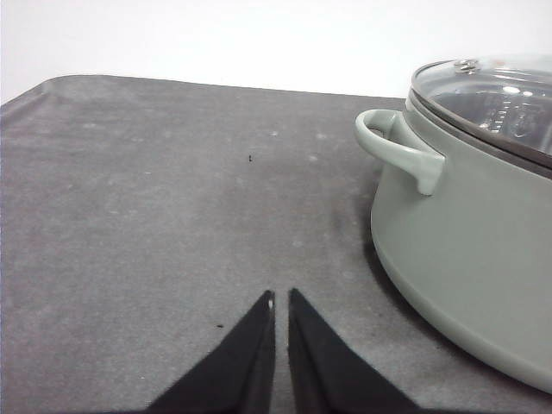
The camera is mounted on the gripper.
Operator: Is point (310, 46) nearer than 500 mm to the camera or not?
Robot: No.
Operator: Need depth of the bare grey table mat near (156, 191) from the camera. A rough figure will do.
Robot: 392 mm.
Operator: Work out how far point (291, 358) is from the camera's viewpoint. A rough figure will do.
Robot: 113 mm.
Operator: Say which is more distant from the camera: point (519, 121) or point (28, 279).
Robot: Point (519, 121).
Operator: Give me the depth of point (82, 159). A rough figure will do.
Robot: 435 mm.
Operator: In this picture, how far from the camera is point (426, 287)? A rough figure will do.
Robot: 247 mm.
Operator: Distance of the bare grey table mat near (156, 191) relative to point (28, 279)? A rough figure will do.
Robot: 141 mm.
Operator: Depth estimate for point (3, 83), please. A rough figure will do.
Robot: 704 mm.
